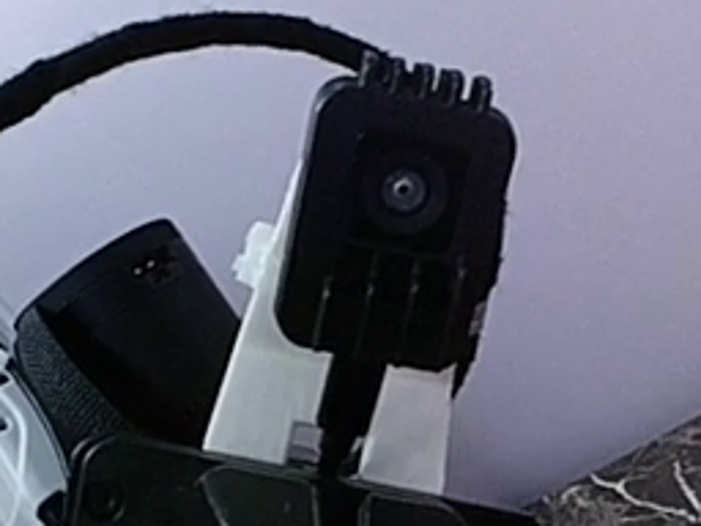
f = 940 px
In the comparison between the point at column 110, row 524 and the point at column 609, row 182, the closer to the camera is the point at column 110, row 524.
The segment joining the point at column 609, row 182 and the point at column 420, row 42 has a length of 185mm.
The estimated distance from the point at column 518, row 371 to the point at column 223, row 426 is 570mm.
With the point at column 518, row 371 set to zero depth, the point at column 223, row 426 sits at -545mm.
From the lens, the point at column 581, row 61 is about 722mm away.
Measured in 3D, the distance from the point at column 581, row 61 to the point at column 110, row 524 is 639mm.
